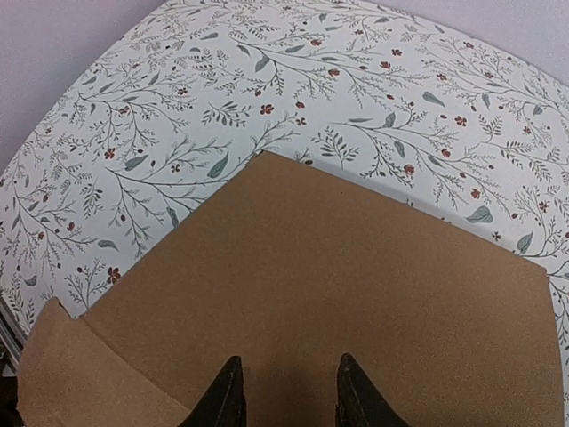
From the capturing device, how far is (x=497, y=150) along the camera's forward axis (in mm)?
294

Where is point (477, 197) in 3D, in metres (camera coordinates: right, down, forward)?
(0.199, -0.015, 0.272)

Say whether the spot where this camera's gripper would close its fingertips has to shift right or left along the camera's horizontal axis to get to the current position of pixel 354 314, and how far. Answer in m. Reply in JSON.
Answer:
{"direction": "right", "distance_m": 0.042}

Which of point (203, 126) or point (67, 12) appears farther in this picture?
point (67, 12)

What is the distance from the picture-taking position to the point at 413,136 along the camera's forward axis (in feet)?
1.014

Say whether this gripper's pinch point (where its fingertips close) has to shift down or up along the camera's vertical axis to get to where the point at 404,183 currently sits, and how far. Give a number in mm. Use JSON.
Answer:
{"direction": "up", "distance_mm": 81}

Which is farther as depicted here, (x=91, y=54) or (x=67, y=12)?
(x=91, y=54)

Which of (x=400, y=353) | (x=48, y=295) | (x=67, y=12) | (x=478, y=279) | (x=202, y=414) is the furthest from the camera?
(x=67, y=12)

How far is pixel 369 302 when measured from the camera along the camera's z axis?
7.36 inches

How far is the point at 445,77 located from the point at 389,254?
0.293 meters

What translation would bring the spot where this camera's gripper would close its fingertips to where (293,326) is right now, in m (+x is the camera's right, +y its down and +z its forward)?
(0.004, 0.019, 0.086)

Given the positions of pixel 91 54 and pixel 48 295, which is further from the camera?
pixel 91 54

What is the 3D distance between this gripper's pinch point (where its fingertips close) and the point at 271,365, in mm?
82

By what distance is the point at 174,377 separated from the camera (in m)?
0.162

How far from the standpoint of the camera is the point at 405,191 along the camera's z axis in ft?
0.927

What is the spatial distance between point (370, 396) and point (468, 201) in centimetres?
26.7

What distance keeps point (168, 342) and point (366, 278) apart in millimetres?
139

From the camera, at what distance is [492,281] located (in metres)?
0.190

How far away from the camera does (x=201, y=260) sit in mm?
213

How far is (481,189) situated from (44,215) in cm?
52.8

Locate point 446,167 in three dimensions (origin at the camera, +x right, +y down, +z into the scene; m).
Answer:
(0.171, -0.047, 0.290)

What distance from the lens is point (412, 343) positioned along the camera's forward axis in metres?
0.168

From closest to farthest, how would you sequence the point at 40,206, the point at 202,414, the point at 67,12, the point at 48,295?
the point at 202,414
the point at 48,295
the point at 40,206
the point at 67,12

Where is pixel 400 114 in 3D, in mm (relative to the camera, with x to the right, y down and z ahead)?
(133, -114, 324)

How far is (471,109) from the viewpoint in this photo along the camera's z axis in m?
0.321

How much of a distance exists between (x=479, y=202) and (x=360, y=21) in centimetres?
33.9

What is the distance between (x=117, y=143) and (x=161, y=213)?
0.446 feet
